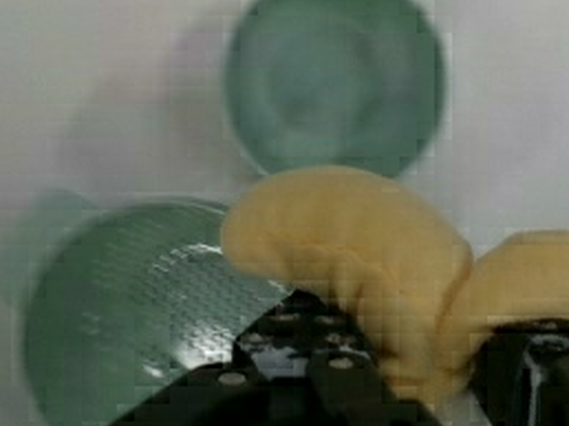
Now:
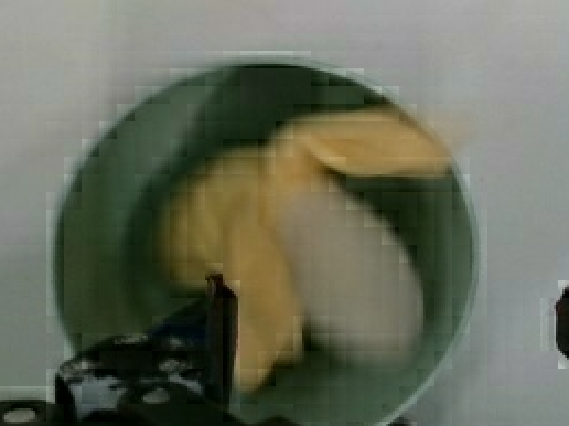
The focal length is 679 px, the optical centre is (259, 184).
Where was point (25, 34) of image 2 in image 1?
[59, 142]
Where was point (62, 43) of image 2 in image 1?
[82, 152]
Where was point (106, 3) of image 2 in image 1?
[115, 132]
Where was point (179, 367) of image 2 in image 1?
on the gripper
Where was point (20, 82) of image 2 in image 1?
[52, 173]
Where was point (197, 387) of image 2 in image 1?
on the gripper
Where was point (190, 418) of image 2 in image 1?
on the gripper
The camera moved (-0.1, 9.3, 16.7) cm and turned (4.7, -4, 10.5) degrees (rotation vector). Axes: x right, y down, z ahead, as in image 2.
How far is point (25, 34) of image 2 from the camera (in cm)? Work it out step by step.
Match in image 1: (59, 142)
Lens distortion: small
With the camera's turn undone = (59, 142) rotated by (-4.7, 4, -10.5) degrees = (110, 230)
Parallax in y = 230 - 34 = 196 px
Pixels from centre = 230 - 184 = 46 px
Depth = (focal length * move down - pixels from centre * move ahead) / parallax = (679 * 9.3 - 46 * 16.7) / 196 = (6314.7 - 768.2) / 196 = 5546.5 / 196 = 28.3 cm
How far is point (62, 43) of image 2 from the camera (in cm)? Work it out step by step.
Match in image 1: (82, 152)
Lens distortion: small
With the camera's turn undone = (82, 152) rotated by (-4.7, 4, -10.5) degrees = (134, 236)
Parallax in y = 236 - 43 = 193 px
Pixels from centre = 236 - 184 = 52 px
Depth = (focal length * move down - pixels from centre * move ahead) / parallax = (679 * 9.3 - 52 * 16.7) / 193 = (6314.7 - 868.4) / 193 = 5446.3 / 193 = 28.2 cm
